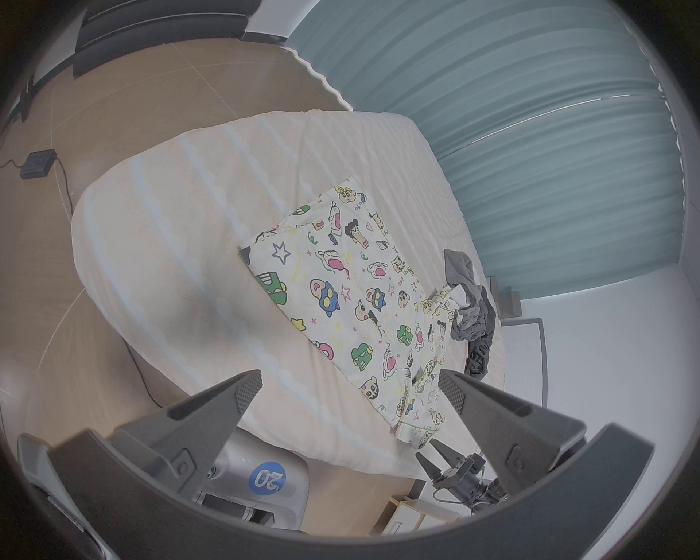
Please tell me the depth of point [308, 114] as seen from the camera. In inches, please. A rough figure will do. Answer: 14 inches
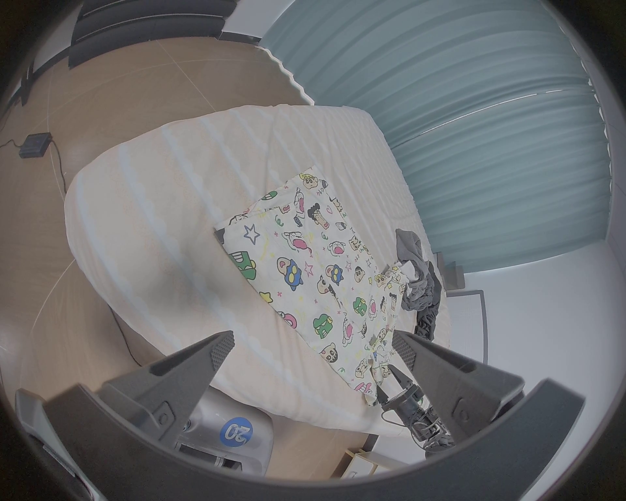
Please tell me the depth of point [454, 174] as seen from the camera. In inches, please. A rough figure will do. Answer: 43 inches
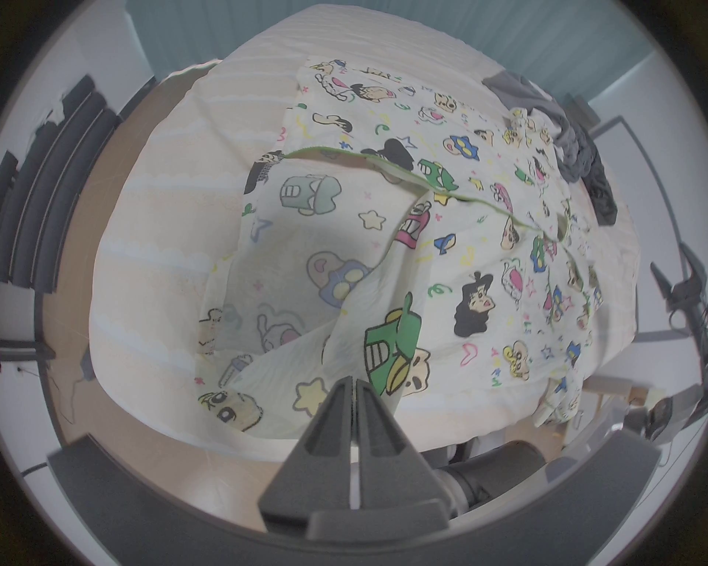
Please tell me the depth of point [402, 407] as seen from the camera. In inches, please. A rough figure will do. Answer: 5 inches
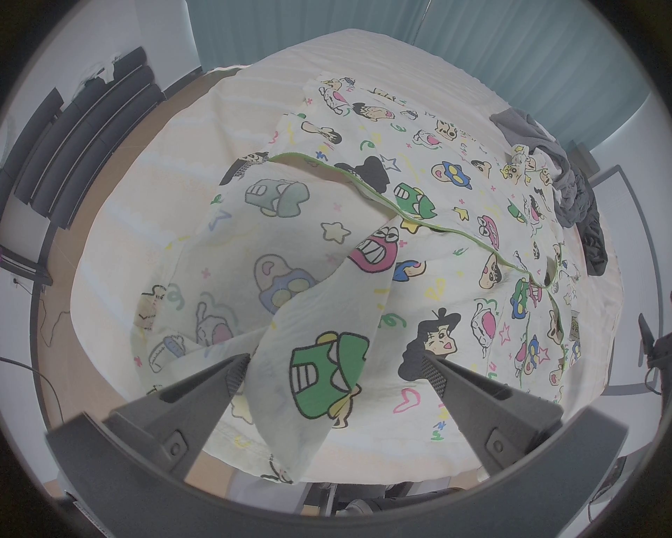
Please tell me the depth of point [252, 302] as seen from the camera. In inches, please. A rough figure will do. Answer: 5 inches
